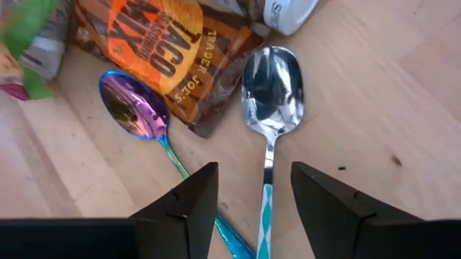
Looking through the wrist camera, on which side of the gripper would you not find the purple spoon at (x=133, y=114): left or right? Answer: right
Which side of the purple spoon at (x=133, y=114) would you tap to send it toward the middle of the picture, left or right? Answer: left
If the gripper moved left, as seen from its wrist camera, would that carry it toward the brown taco-mix packet at (x=162, y=50)? Answer: yes
From the camera's view, which side of the teal handle at (x=266, y=219) should you push, right or left, to slide it away from the brown taco-mix packet at (x=162, y=50)? Answer: left
Pushing a blind up over this picture from the bottom, which disappears first: the brown taco-mix packet at (x=162, y=50) or the teal handle at (x=266, y=219)? Answer: the teal handle
If the gripper ignored the item closer to the image's top edge, which of the teal handle at (x=266, y=219) or the purple spoon at (x=133, y=114) would it pick? Answer: the teal handle
